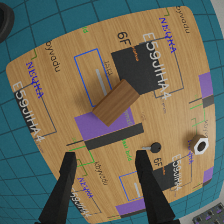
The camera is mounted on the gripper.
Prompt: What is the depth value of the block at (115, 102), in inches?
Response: Around 9 inches

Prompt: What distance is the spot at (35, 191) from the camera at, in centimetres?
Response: Around 29 centimetres

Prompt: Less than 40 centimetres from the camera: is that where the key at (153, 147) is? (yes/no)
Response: Yes

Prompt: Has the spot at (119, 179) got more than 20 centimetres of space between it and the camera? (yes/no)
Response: Yes

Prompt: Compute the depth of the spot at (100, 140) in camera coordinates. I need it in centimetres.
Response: Around 26 centimetres

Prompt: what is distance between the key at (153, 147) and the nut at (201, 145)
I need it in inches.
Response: Around 5 inches

